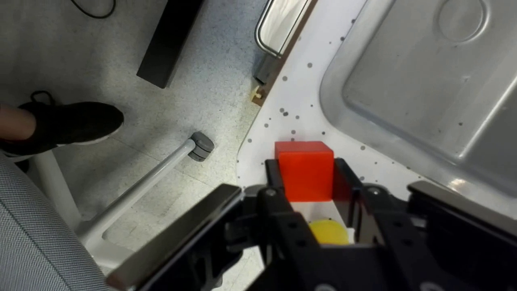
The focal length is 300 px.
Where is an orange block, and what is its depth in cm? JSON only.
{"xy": [304, 157], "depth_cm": 16.3}
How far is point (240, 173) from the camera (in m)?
0.203
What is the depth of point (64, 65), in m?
0.731
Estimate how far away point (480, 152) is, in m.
0.261
